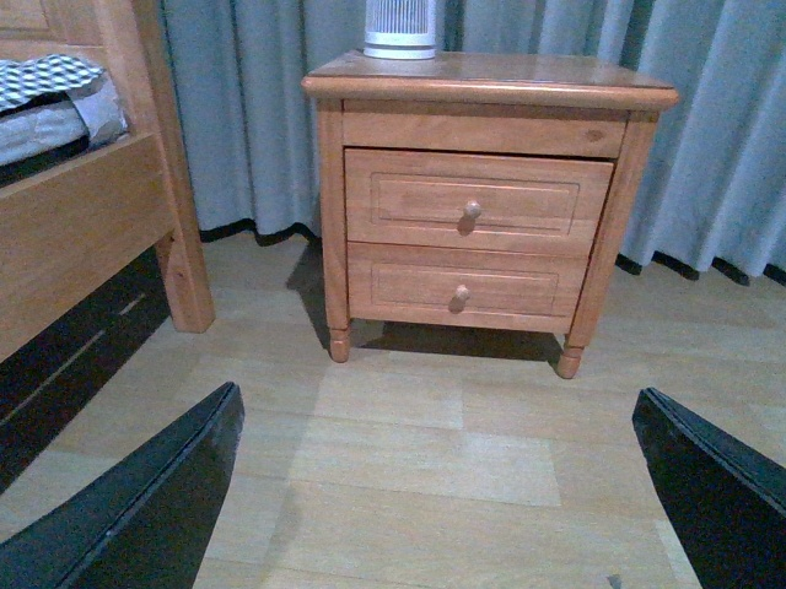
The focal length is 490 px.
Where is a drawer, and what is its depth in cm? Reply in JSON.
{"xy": [533, 205], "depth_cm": 69.6}
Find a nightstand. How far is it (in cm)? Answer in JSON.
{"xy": [482, 174], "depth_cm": 68.0}
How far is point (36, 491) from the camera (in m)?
0.629
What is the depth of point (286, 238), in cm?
132.9
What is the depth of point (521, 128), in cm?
63.5
